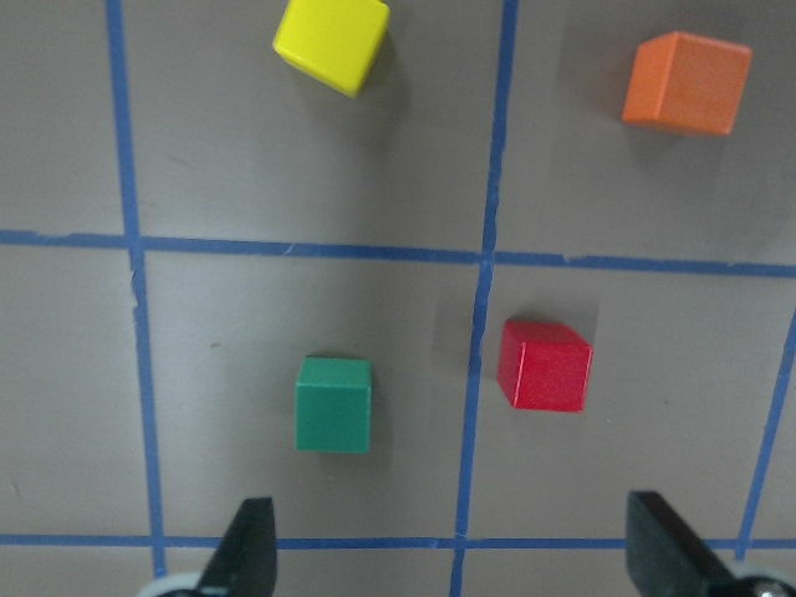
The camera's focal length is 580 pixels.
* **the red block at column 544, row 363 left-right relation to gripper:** Right
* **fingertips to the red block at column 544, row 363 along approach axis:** 25.4 cm
